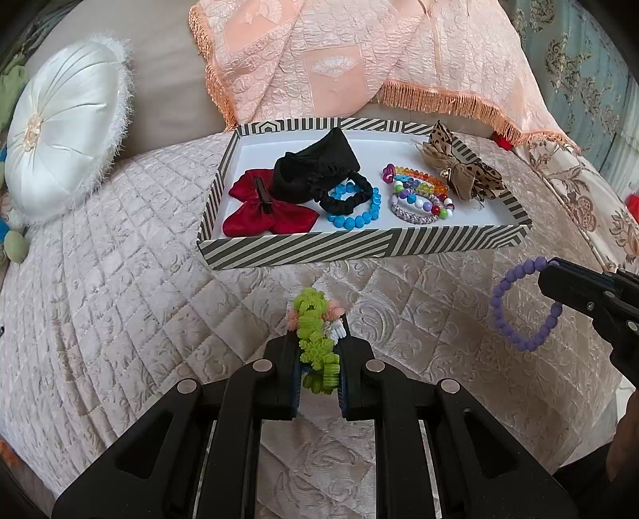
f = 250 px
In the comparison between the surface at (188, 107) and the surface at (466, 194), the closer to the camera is the surface at (466, 194).
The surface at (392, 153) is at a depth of 31.0 cm.
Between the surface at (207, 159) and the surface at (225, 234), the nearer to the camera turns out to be the surface at (225, 234).
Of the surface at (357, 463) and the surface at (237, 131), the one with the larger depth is the surface at (237, 131).
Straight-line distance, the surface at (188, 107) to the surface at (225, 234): 35.9 cm.
